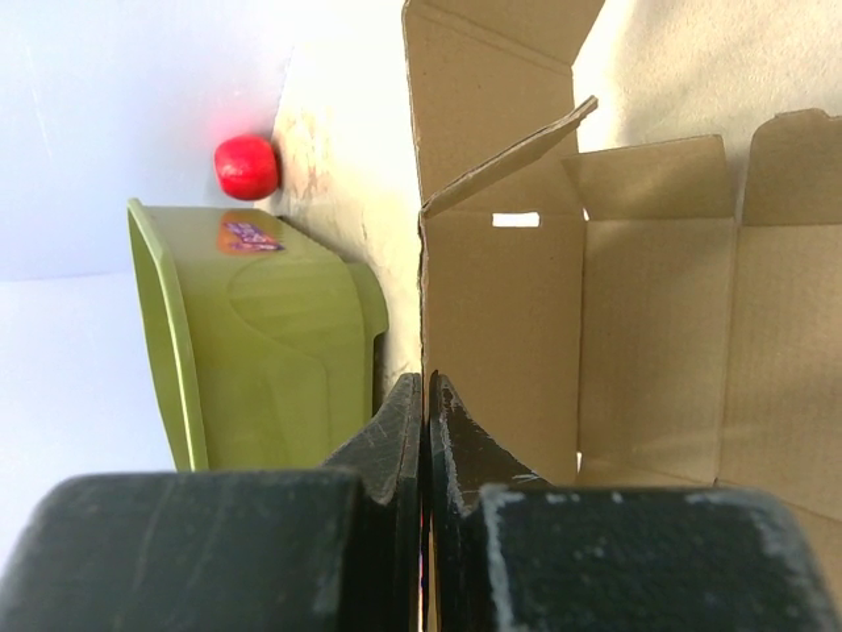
Q: How much does the wrist need to advance for the fingertips to be even with the paper box at (632, 329), in centimeters?
A: 5.6
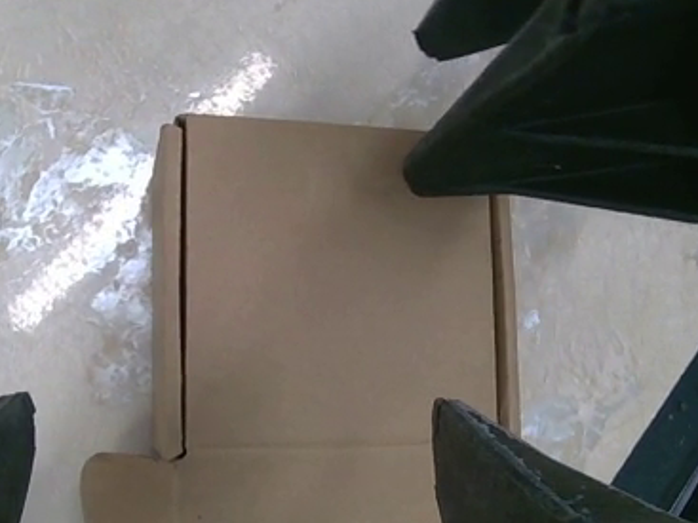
Q: How much does the wrist need to advance for the fingertips to be even with the paper box at (316, 343), in centimeters?
A: 5.7
